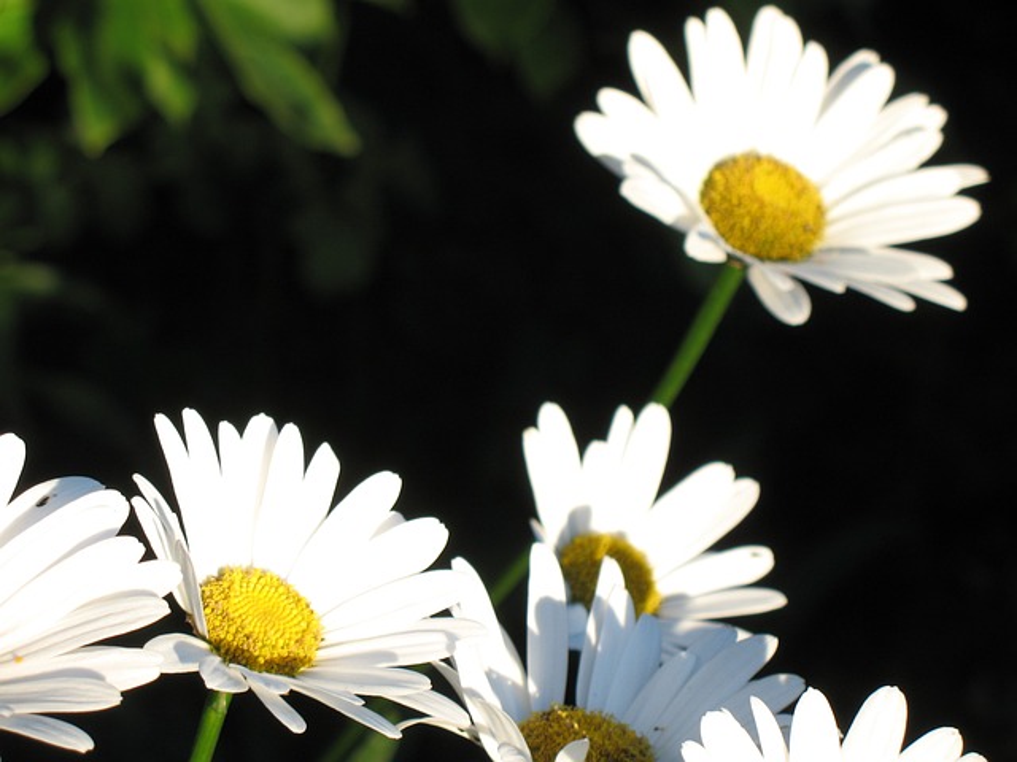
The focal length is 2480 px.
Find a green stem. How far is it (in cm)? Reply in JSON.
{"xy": [663, 389], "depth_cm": 33.9}
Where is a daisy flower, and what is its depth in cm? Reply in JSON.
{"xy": [296, 575], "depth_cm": 31.3}
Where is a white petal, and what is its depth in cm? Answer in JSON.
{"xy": [545, 629], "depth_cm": 31.7}
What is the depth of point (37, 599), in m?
0.28
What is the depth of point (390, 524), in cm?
31.0
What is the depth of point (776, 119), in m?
0.41
